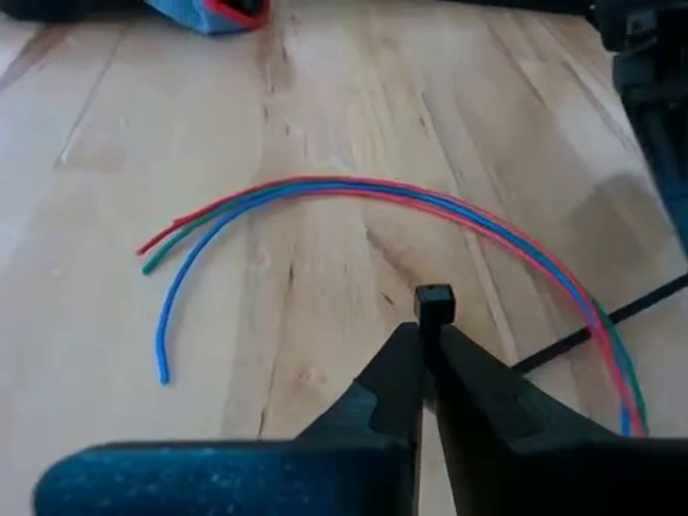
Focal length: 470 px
How much distance separates the camera from the spot at pixel (27,281)? Answer in a sentence.
From the look of it, the spot at pixel (27,281) is 18.4 cm from the camera.
How much distance separates the camera from the spot at pixel (240,109)? Answer in a sentence.
Measured from the camera, the spot at pixel (240,109) is 27.2 cm away.
Tell me the distance between the spot at pixel (27,281) and the spot at pixel (260,240). Answer in a sentence.
The Euclidean distance from the spot at pixel (27,281) to the spot at pixel (260,240) measures 8.7 cm.
Distance of the spot at pixel (588,361) from the lens? Answer in a sentence.
The spot at pixel (588,361) appears at a camera distance of 17.7 cm.
